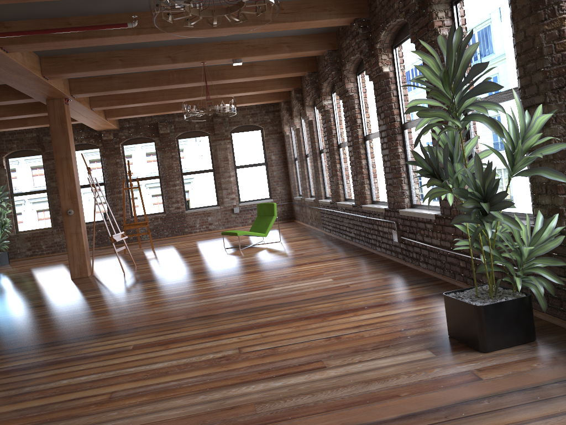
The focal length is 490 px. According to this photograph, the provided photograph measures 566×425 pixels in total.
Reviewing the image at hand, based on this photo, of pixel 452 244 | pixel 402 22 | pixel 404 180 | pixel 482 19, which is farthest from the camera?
pixel 404 180

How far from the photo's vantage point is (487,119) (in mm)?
2997

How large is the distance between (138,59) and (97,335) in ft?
13.4

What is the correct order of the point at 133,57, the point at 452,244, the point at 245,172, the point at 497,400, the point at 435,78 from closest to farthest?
the point at 497,400
the point at 435,78
the point at 452,244
the point at 133,57
the point at 245,172

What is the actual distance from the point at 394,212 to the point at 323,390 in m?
3.69

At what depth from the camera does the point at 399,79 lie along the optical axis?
19.7ft

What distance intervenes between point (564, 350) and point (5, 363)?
4.30 meters

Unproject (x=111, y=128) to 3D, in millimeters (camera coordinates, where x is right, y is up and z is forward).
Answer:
(-4453, 1586, 12704)

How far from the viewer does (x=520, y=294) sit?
3.28 m

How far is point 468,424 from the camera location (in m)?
2.33

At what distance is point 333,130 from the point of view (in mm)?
8958

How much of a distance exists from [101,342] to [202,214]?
910cm

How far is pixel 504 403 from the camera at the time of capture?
2477 mm

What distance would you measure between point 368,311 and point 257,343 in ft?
3.55

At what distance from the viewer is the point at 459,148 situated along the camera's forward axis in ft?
11.7

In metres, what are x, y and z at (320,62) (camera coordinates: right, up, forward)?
(0.66, 2.25, 8.70)

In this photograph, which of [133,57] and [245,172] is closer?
[133,57]

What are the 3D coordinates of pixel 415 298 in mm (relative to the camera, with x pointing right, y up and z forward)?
(1231, -1010, 4554)

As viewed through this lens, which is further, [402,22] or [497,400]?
[402,22]

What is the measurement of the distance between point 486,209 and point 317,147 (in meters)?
7.57

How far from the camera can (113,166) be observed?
1311 centimetres

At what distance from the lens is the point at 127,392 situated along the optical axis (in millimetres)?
3231

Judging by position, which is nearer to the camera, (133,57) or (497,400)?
(497,400)
